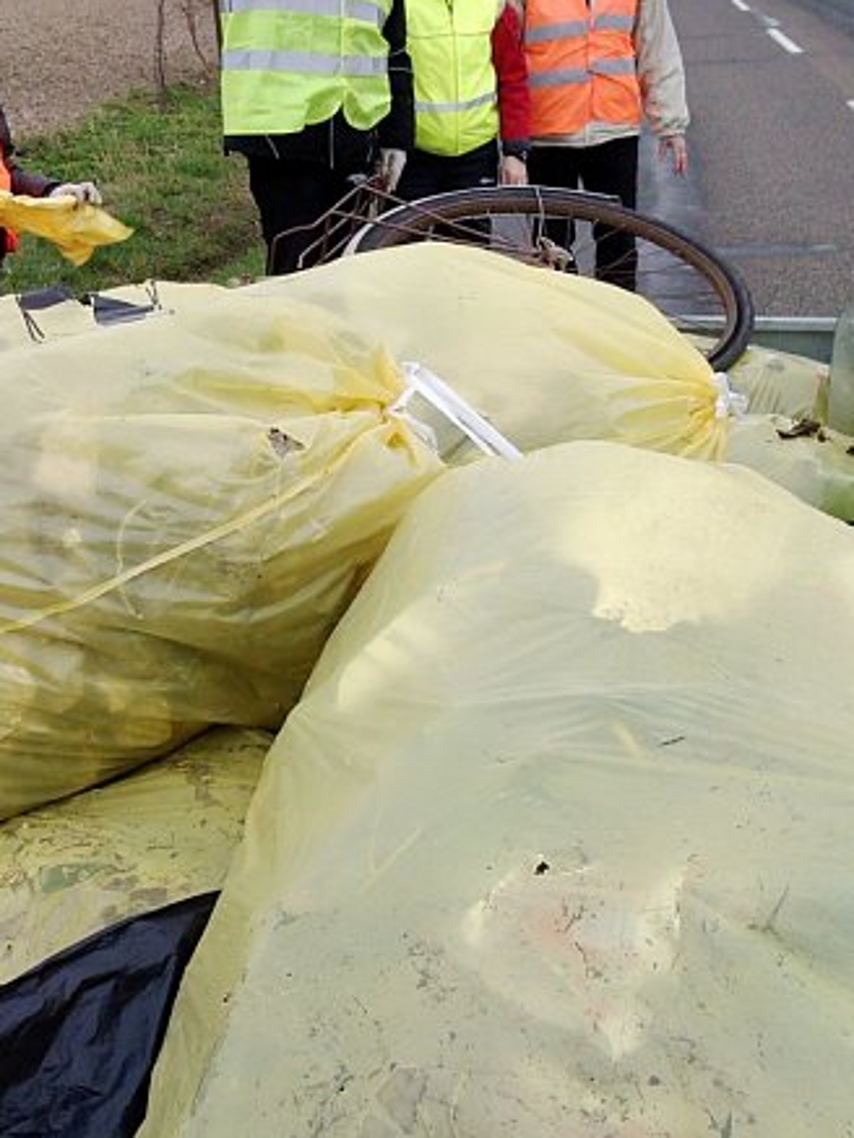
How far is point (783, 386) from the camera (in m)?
3.014
